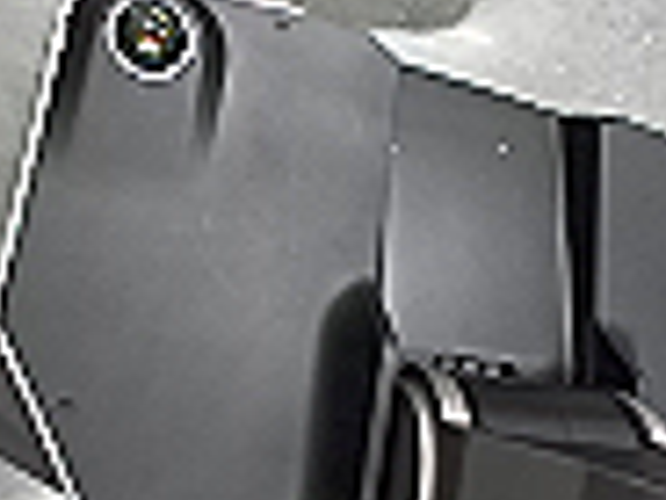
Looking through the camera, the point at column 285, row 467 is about 40.8 cm away.
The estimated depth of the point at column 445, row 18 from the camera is 83.4 cm.
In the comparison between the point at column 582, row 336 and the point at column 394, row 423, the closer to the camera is the point at column 394, row 423.
